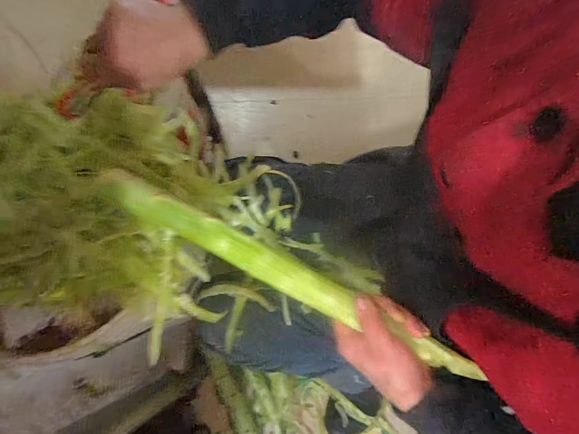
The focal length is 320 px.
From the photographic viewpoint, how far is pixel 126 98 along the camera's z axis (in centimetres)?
36.2

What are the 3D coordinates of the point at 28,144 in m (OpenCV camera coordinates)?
(-0.297, -0.082, 0.365)

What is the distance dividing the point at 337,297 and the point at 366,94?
89.4cm

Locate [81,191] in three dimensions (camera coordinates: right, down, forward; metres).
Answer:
(-0.235, -0.029, 0.361)

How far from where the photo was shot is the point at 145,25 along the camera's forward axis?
0.316 m

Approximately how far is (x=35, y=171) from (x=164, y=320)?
235mm

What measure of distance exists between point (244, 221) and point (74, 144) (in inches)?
8.66

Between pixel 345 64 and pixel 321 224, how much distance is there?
2.579 feet

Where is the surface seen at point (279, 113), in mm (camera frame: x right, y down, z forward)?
(-33, -324, 1005)

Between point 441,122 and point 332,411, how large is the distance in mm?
653

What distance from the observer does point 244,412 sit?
739 millimetres

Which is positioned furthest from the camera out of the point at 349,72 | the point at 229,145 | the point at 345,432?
the point at 349,72

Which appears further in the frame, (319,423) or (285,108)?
(285,108)

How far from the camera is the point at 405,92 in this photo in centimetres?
104.2

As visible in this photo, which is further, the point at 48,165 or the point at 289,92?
the point at 289,92

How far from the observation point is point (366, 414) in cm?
69.9

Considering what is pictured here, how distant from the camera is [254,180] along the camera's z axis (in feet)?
1.491

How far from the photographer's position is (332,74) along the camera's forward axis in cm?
108.0

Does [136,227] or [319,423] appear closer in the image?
[136,227]

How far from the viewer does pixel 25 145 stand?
36.6 cm

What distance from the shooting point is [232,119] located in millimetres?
981

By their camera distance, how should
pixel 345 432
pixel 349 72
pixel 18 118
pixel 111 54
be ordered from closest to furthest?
pixel 111 54 < pixel 18 118 < pixel 345 432 < pixel 349 72

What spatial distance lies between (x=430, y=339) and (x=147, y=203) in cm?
31.9
